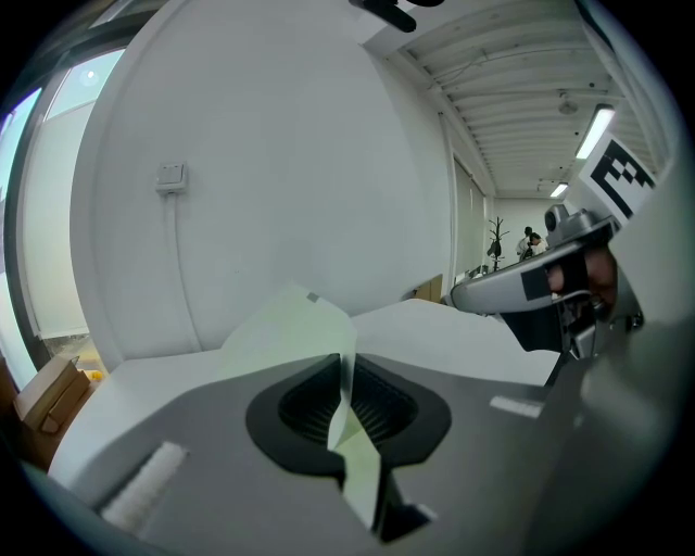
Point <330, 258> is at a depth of 62cm.
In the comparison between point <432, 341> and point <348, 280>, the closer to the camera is point <432, 341>.
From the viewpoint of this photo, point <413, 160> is 89cm away.
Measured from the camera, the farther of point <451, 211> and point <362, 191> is point <451, 211>.
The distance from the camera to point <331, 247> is 61cm.
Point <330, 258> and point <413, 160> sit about 90cm from each other.
